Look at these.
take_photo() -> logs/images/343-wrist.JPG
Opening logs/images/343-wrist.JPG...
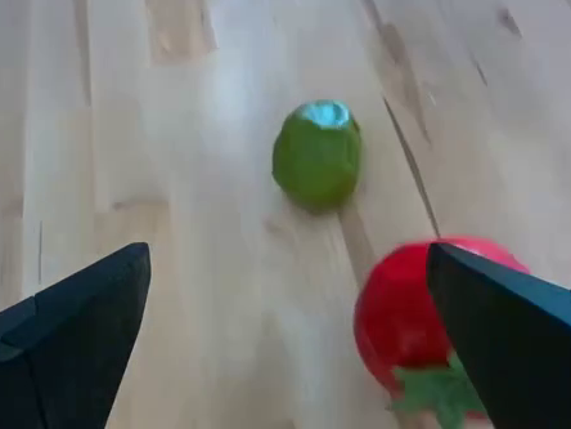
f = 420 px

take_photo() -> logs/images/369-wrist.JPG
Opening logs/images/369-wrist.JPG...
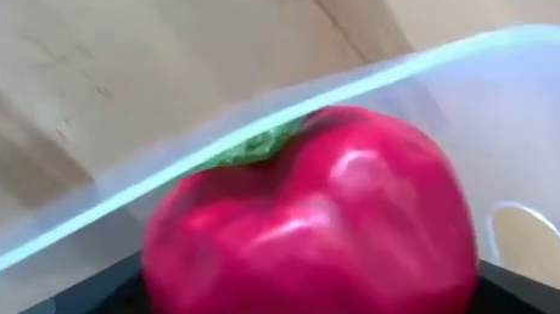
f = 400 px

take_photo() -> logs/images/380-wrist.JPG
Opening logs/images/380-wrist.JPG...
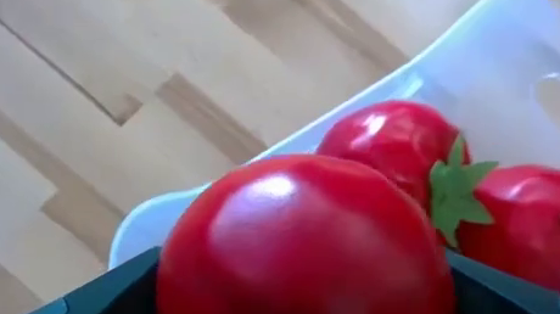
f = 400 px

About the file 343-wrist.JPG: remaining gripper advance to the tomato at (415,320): 21 mm.
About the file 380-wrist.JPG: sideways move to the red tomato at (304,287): 3 mm left.
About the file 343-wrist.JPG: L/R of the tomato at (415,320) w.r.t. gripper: Right.
